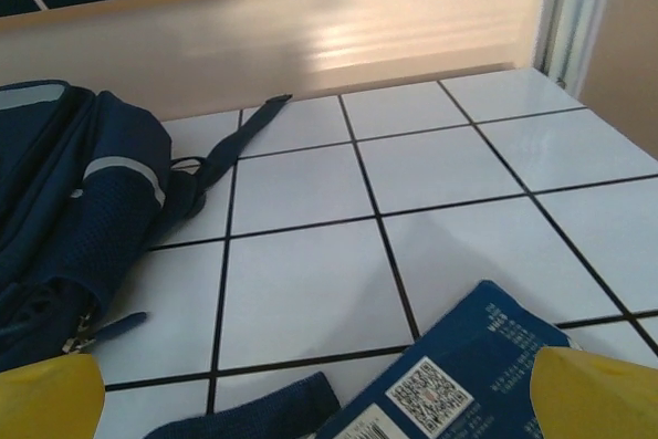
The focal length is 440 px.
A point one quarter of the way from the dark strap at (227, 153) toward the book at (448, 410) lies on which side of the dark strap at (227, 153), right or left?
Right.
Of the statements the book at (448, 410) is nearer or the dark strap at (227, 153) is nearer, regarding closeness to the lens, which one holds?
The book is nearer.
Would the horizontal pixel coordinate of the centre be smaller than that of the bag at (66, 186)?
No.
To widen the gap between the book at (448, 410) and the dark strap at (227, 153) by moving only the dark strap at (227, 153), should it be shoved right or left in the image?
Left.
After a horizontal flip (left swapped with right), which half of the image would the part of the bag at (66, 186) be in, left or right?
Right.
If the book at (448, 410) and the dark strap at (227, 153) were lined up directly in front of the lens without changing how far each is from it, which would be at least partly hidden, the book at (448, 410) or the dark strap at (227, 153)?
The dark strap.
